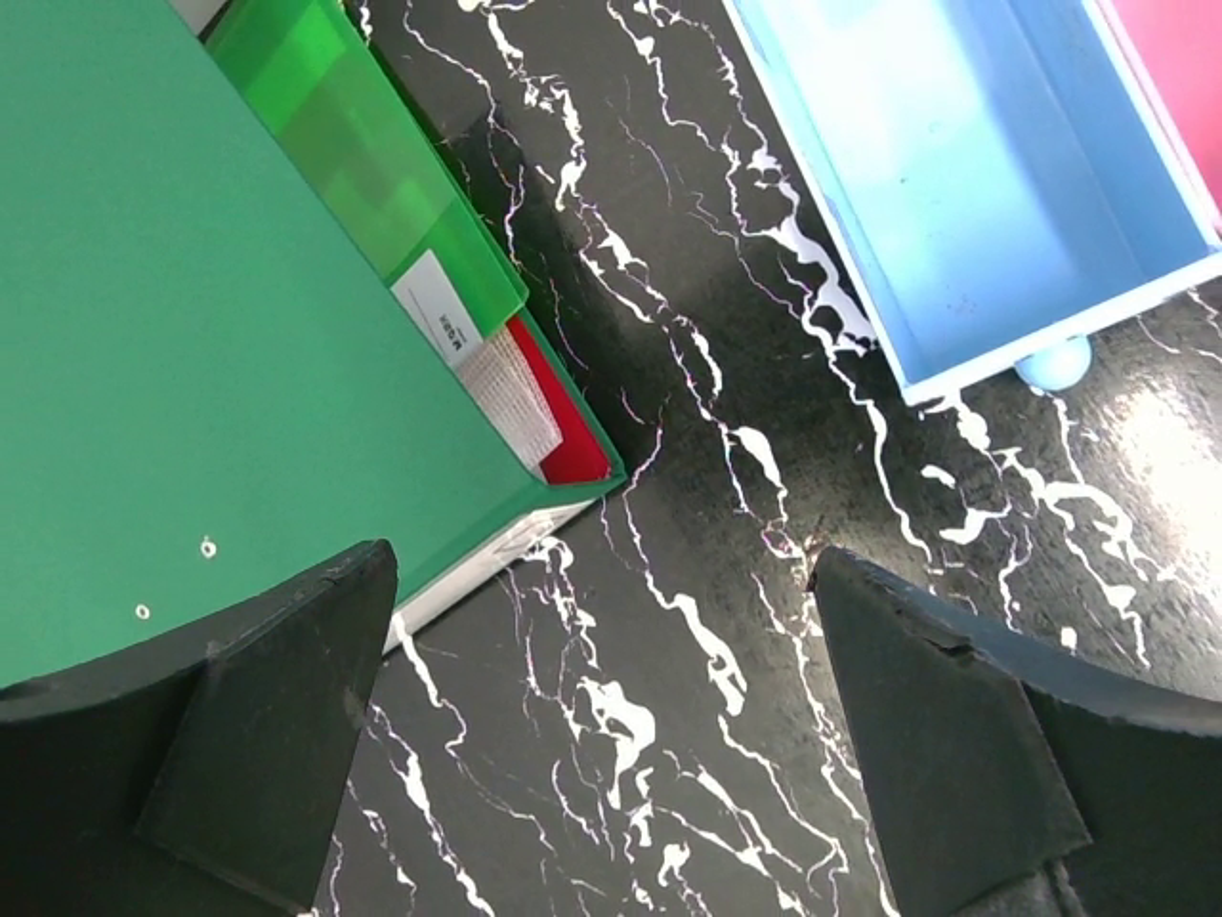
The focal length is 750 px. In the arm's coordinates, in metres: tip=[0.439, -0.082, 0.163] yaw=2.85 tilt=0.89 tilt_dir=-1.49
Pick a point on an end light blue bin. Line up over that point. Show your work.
End light blue bin: pixel (999, 182)
Going straight down, the gripper lands at: (768, 497)
Gap right in the image: about 0.076 m
Gap up in the image: about 0.108 m
Image right, in the arm's axes = (cos(yaw), sin(yaw)) = (cos(2.85), sin(2.85)) = (-0.958, 0.287)
Image up, in the arm's axes = (-sin(yaw), cos(yaw)) = (-0.287, -0.958)
Move = gap right * image right + gap up * image up = 0.076 * (-0.958, 0.287) + 0.108 * (-0.287, -0.958) = (-0.104, -0.082) m
Goal = tip + move = (0.439, -0.082) + (-0.104, -0.082) = (0.335, -0.164) m
Distance to move = sqrt((-0.104)^2 + (-0.082)^2) = 0.132 m
Lined up already (within 0.02 m)? 0.132 >= 0.02, so no
